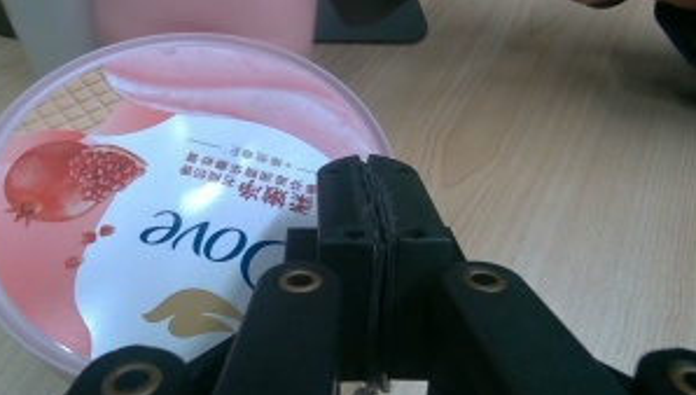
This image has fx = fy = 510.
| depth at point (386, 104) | 236 millimeters |
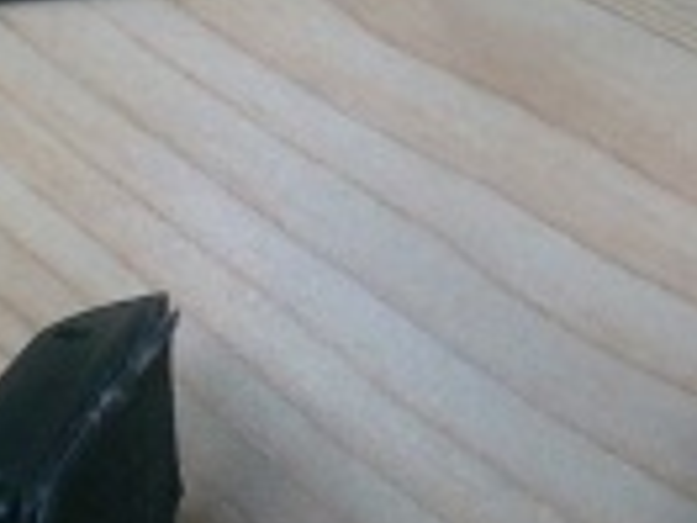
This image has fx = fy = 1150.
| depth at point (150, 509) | 86 millimeters |
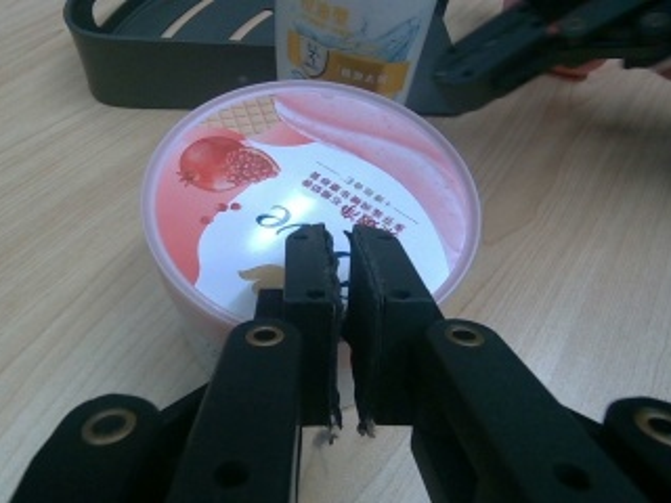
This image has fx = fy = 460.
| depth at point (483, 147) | 253 millimeters |
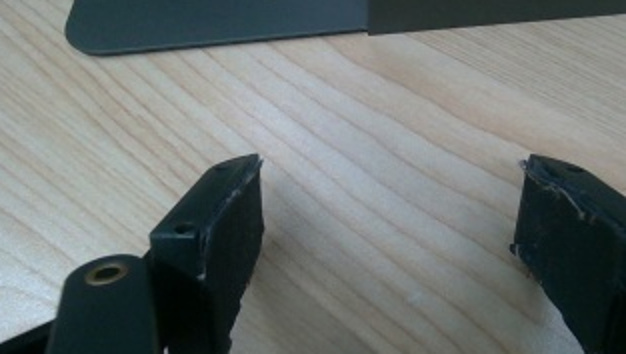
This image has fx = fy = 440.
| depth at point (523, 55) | 130 millimeters |
